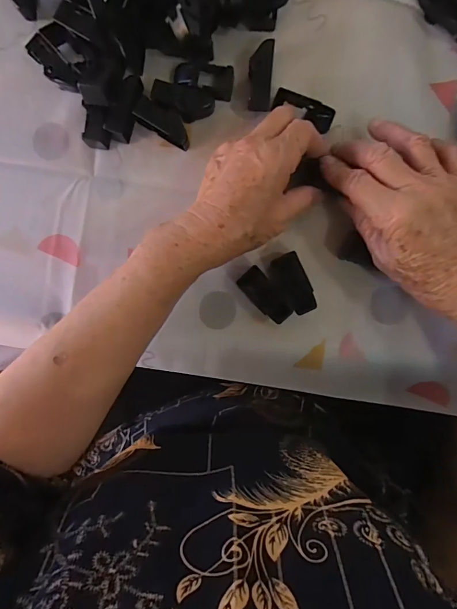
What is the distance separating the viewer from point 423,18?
0.323m

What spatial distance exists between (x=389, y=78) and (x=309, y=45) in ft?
0.238

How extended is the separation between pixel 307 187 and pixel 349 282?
0.284ft

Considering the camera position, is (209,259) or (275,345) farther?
(275,345)

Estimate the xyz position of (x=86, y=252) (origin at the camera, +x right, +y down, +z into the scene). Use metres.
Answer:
(-0.124, -0.045, 0.339)

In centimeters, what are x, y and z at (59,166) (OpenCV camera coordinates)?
(-14.5, -11.9, 33.6)

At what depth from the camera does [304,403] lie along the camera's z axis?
1.372ft

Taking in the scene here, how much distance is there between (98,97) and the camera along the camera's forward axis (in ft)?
0.996

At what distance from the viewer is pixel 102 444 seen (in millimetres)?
419

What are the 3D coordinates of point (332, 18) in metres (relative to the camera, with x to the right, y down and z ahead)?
(0.087, -0.239, 0.327)

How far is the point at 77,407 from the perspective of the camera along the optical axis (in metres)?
0.266

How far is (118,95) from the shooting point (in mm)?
312

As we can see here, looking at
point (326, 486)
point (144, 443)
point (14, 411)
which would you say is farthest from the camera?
point (144, 443)

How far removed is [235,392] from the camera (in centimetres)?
40.3

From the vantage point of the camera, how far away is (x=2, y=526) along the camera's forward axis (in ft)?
0.733

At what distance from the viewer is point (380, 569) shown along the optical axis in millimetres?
217

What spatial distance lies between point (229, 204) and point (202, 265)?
4.6 cm

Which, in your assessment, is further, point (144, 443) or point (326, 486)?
point (144, 443)

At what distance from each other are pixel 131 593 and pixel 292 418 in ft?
0.711

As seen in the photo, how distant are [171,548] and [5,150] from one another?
0.333m

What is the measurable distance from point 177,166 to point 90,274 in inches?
4.73

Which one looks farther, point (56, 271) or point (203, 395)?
point (203, 395)

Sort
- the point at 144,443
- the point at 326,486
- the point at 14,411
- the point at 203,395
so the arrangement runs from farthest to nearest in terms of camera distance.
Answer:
the point at 203,395 → the point at 144,443 → the point at 326,486 → the point at 14,411
